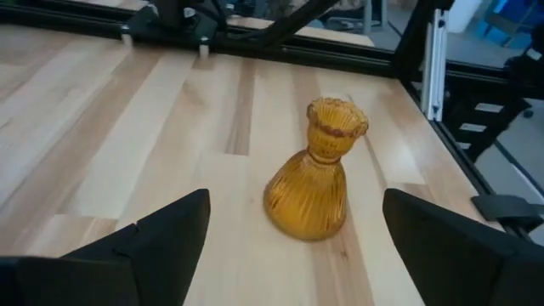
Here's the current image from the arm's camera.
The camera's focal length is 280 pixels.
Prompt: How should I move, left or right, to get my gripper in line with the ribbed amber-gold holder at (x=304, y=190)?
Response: right

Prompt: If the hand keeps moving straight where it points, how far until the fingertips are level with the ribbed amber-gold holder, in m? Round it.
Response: 0.09

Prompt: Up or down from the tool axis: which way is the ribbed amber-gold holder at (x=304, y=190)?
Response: down

